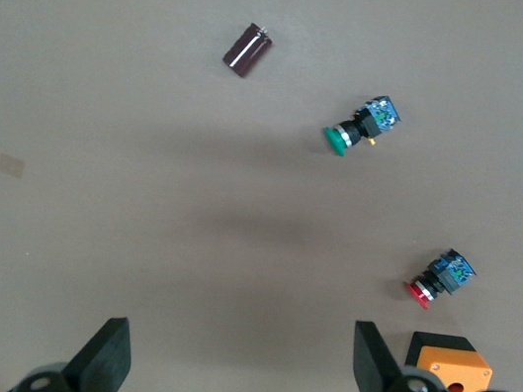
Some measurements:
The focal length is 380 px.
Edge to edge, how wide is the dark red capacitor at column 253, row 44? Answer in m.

about 0.028 metres

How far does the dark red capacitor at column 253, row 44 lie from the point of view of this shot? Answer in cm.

about 40.5 centimetres

